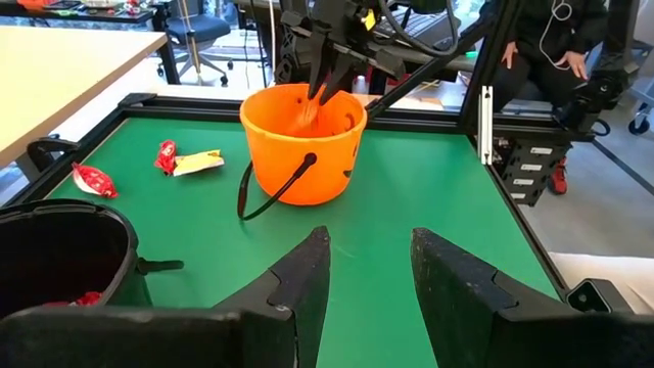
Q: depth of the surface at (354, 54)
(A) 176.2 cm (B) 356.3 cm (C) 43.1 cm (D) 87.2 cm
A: C
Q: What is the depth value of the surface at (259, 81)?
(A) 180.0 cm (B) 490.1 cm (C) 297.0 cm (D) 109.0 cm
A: C
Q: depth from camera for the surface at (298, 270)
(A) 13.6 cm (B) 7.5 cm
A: B
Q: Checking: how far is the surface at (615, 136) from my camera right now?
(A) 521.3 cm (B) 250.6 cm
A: B
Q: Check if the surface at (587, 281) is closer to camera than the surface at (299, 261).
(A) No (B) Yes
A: A
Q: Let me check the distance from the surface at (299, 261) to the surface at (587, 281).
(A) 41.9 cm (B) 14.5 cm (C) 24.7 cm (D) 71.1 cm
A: A
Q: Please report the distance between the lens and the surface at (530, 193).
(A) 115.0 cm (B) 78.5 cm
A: B
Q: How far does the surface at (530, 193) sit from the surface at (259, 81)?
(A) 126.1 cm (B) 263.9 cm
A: B
